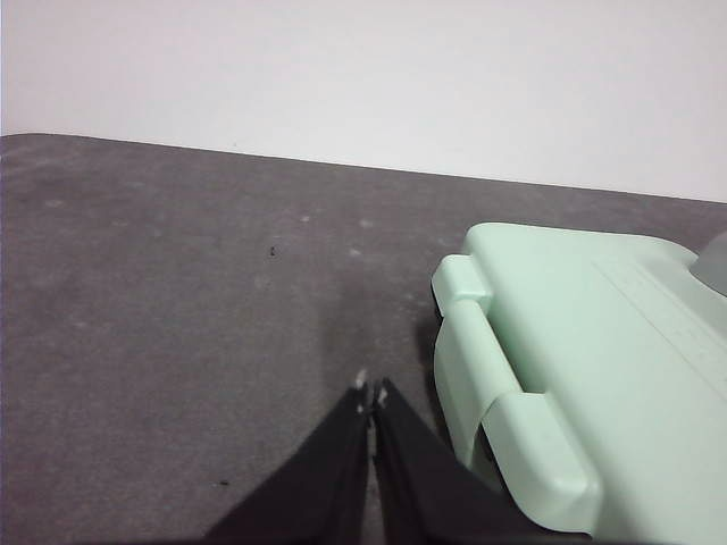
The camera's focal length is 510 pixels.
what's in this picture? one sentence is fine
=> a pale green, smooth-edged object with a handle-like bar along its side sits on a dark brownish-grey surface, with a plain whitish background behind and dark gripper tips at the bottom.
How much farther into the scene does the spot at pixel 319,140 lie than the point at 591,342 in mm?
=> 458
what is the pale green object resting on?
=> a dark brownish-grey surface
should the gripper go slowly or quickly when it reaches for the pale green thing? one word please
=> slowly
